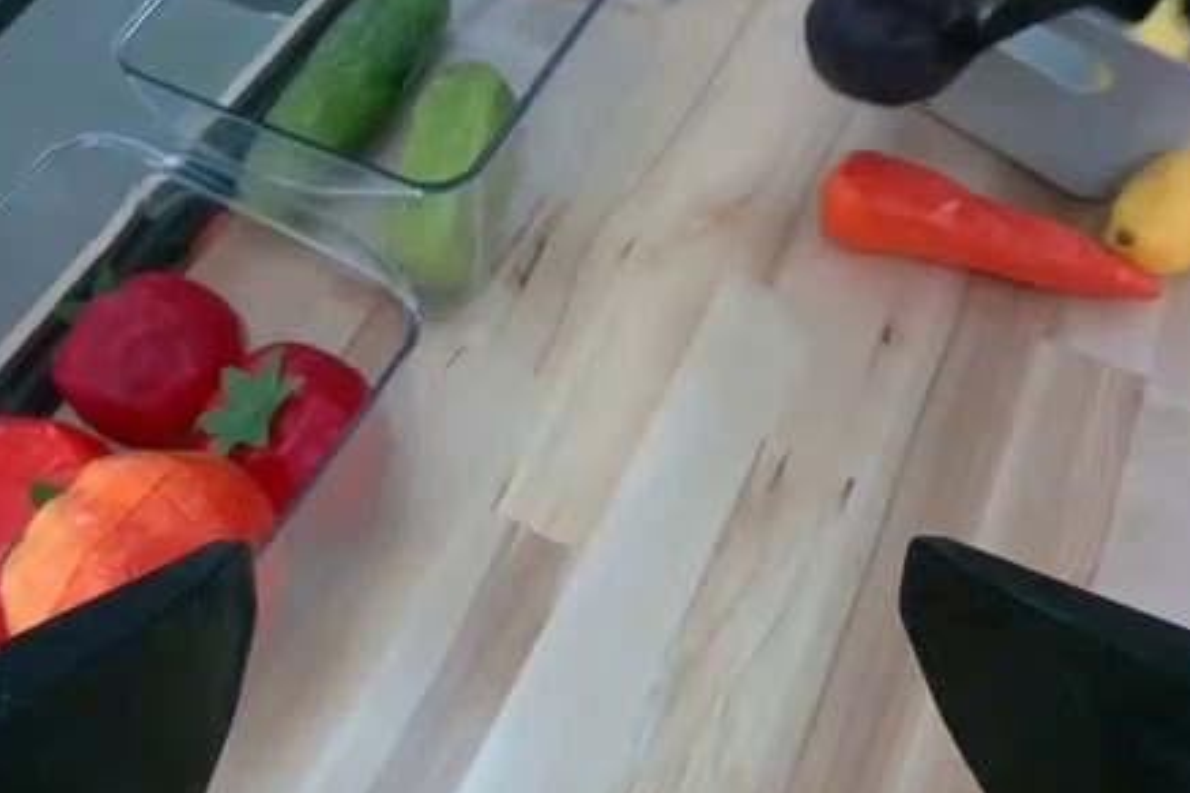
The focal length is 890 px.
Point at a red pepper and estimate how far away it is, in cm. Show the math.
Position in the image: (899, 213)
Edges: (824, 192), (1117, 253)
Apparent size = √((1117 - 824)² + (253 - 192)²) = 299 px
Physical size ≈ 12.5 cm
Depth = focal length × physical size / apparent size = 890 × 12.5 / 299 = 37.2 cm
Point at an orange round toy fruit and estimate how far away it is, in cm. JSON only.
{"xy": [148, 505], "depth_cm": 24.0}
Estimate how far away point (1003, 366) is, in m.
0.368
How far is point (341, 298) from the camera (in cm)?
39.7
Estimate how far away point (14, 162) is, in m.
1.632
